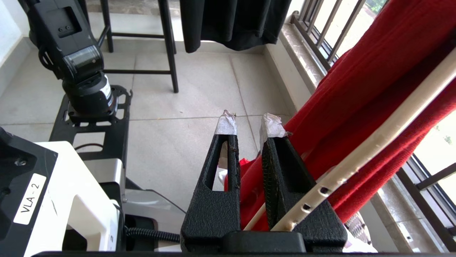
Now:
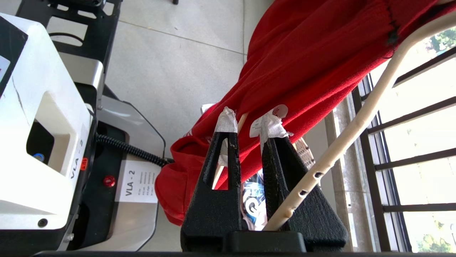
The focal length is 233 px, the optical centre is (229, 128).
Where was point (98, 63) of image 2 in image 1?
[117, 160]
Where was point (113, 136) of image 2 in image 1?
[142, 227]
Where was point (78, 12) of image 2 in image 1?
[96, 124]
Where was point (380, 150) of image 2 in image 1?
[416, 168]
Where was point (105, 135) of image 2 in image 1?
[134, 227]
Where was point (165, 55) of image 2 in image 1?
[177, 137]
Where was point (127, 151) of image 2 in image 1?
[157, 238]
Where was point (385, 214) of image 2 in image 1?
[454, 237]
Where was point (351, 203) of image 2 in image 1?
[409, 235]
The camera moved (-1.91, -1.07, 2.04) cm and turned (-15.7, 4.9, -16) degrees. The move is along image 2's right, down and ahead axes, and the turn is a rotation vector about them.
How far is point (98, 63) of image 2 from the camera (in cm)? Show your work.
Match in image 1: (117, 160)
Lens distortion: small
Corrected for the turn = (117, 160) rotated by (15.7, -4.9, 16) degrees = (93, 59)
Shift in x = 93 − 98 = -5 px, too small to triangulate
Estimated depth ≈ 41.9 cm
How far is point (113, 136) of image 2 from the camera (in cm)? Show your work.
Match in image 1: (142, 227)
Lens distortion: small
Corrected for the turn = (142, 227) rotated by (15.7, -4.9, 16) degrees = (110, 132)
Shift in y = 132 − 136 = -4 px, too small to triangulate
Estimated depth ≈ 60.7 cm
